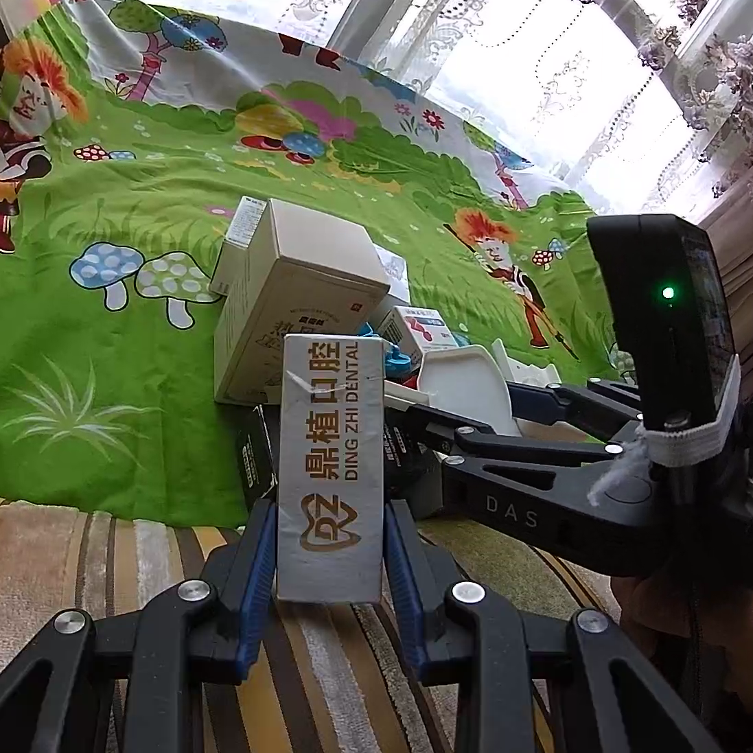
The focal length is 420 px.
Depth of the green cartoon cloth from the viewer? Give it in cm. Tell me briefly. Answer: It's 17.0 centimeters away.
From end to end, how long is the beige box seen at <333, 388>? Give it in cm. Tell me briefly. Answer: 7.7 centimeters end to end.
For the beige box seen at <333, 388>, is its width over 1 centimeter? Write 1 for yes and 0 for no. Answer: 1
